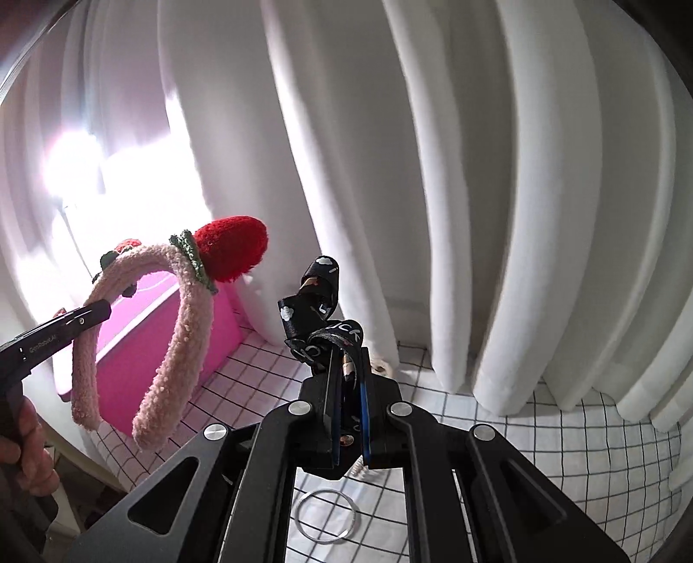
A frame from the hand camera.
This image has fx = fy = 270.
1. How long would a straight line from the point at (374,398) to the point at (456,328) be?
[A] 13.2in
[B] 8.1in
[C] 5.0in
B
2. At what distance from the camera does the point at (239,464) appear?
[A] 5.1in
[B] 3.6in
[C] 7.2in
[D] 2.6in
D
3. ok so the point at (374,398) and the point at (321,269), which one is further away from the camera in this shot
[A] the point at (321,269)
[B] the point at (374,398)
A
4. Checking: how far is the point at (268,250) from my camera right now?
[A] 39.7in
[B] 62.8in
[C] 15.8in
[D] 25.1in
C
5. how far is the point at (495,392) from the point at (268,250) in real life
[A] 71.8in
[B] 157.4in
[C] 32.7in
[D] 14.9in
D
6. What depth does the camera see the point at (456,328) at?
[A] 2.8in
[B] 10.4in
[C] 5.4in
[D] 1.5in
B
